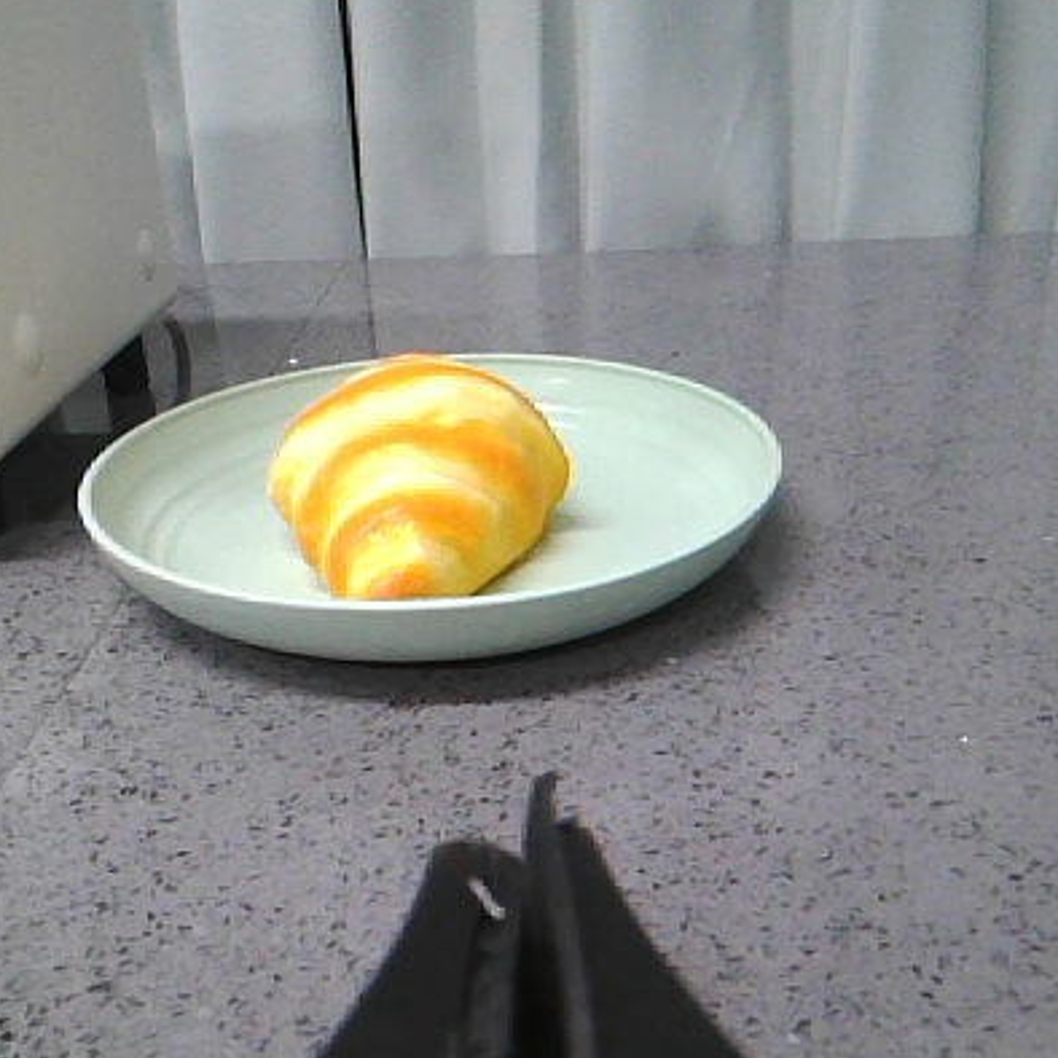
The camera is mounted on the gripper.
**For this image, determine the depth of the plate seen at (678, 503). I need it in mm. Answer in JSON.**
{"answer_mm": 393}

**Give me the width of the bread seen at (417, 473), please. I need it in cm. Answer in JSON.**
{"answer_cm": 7.7}

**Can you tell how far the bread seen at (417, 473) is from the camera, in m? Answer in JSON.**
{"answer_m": 0.338}

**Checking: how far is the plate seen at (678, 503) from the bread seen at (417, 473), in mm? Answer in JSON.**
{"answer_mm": 93}

